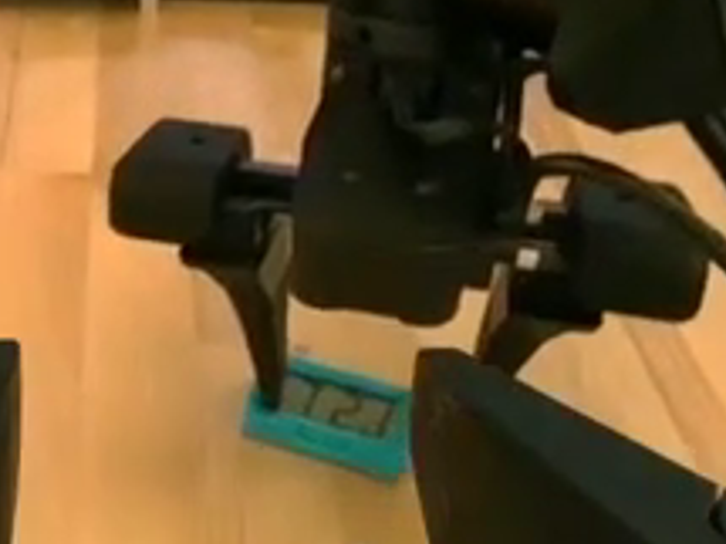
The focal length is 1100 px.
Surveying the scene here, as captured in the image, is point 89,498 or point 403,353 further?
point 403,353

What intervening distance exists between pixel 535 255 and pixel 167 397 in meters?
0.154

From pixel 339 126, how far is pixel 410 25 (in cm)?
3.6

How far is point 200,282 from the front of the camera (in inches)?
19.12

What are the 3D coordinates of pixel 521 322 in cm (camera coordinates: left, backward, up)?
(-4.8, -37.4, -1.6)

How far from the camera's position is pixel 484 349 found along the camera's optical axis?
0.394 meters

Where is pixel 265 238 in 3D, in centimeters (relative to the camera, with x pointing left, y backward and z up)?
(3.4, -37.6, 1.2)

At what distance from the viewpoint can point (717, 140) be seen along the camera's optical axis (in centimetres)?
65.2

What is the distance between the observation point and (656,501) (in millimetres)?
79

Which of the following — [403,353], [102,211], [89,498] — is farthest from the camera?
[102,211]

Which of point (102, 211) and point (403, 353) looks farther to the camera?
point (102, 211)

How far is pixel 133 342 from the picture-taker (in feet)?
1.474

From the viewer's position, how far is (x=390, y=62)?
32.9cm

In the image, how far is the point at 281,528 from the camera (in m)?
0.397

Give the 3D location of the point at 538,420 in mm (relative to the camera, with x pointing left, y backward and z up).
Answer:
(-13, -92, -12)

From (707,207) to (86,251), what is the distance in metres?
0.318

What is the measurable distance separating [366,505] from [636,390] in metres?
0.137

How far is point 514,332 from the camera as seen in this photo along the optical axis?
37.8cm

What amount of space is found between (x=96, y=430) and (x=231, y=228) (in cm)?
10.4

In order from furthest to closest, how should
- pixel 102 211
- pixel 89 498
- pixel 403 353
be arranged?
pixel 102 211 → pixel 403 353 → pixel 89 498

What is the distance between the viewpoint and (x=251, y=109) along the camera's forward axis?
1.968 ft

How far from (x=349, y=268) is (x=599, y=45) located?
3.54 inches
